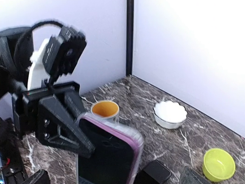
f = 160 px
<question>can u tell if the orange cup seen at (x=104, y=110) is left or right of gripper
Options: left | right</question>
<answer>left</answer>
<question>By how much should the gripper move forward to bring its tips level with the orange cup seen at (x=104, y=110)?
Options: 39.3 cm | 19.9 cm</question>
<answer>39.3 cm</answer>
